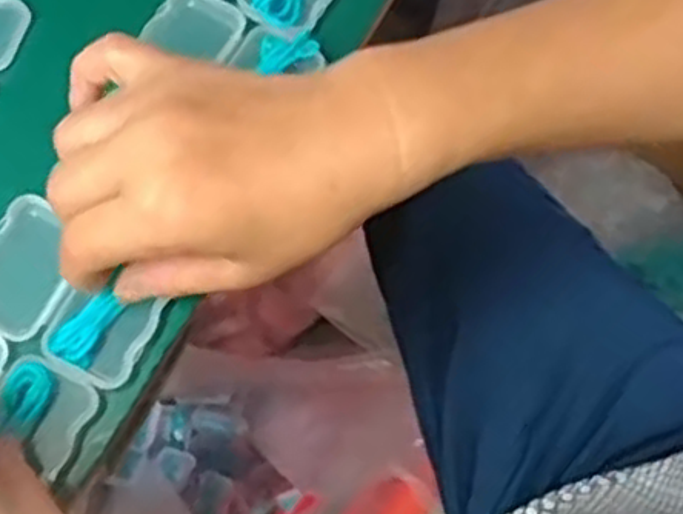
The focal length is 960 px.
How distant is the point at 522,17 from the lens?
0.339 meters

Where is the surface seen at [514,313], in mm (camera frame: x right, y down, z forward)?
(95, 31, 552)

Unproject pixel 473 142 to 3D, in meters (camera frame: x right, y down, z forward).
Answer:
(0.043, -0.039, 0.327)

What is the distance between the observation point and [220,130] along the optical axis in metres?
0.310

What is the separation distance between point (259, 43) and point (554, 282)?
235 mm

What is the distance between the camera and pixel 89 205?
316 mm

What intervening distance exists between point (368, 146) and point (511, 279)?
25.6cm

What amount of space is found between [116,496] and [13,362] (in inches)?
22.22

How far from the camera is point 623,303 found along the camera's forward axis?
569 mm

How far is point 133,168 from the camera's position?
1.003 ft

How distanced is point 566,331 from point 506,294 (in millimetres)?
37

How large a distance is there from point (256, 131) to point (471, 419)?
0.307m

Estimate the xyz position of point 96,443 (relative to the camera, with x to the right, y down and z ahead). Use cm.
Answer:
(-9.3, 7.1, 35.5)

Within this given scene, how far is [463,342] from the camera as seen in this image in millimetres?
566

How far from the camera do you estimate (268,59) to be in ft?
1.339

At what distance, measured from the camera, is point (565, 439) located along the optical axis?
1.799 ft

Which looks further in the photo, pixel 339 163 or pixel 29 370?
pixel 29 370

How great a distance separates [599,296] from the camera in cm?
56.1

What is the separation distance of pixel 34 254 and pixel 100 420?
0.242ft
